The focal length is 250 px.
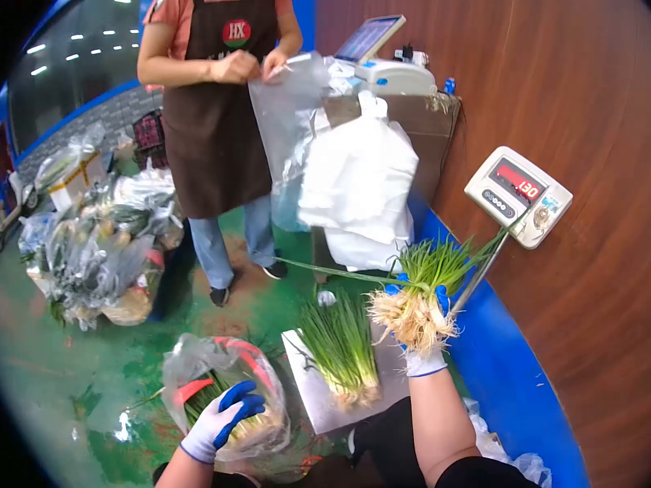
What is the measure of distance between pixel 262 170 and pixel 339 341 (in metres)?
0.663

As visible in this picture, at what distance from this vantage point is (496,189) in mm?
455

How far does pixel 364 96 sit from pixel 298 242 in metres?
1.015

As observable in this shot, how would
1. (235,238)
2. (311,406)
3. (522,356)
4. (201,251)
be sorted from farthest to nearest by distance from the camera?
(235,238) > (201,251) > (311,406) > (522,356)

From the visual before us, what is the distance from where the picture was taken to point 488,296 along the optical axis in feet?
2.343

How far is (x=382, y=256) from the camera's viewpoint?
0.812 meters

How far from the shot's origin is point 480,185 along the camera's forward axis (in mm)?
485

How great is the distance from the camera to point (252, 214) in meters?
1.054

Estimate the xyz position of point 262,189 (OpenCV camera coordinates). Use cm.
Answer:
(-24.4, -20.7, 92.8)

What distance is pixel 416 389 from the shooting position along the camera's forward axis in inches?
13.04

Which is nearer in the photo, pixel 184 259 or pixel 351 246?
pixel 351 246

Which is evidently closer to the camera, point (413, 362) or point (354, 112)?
point (413, 362)

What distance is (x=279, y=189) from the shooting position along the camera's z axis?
0.897 meters

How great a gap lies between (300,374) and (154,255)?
33.25 inches

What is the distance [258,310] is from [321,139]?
0.856 metres

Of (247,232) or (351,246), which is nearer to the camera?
(351,246)

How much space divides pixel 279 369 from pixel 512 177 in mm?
1043

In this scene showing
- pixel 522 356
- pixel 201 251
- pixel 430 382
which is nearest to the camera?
pixel 430 382

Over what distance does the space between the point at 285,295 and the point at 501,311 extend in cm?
98.0

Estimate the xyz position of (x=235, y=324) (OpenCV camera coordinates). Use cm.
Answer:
(-42.5, 37.2, 108.1)

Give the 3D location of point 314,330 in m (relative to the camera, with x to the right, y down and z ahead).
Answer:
(-0.044, 0.311, 0.869)

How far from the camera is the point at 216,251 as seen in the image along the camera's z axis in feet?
3.352

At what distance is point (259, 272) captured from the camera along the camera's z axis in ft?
4.352
